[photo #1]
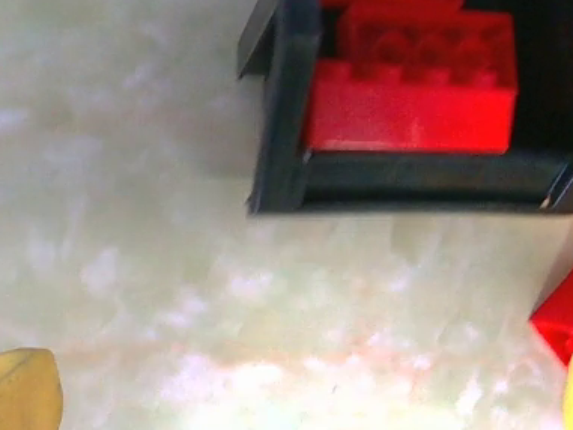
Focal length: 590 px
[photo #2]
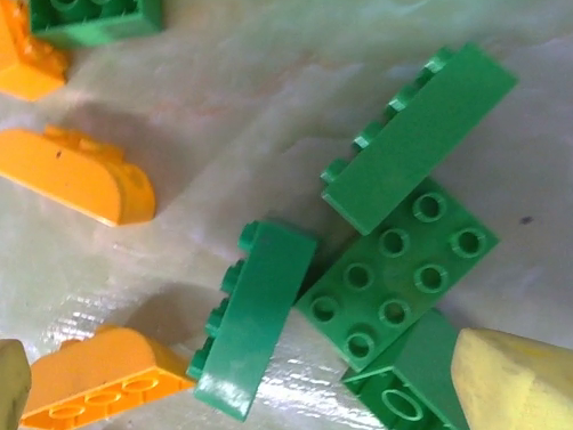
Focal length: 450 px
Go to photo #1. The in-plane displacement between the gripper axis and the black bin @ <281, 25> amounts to 1 centimetre left and 3 centimetres up.
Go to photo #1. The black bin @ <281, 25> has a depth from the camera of 14 centimetres.
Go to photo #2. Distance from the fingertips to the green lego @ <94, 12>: 14 centimetres.
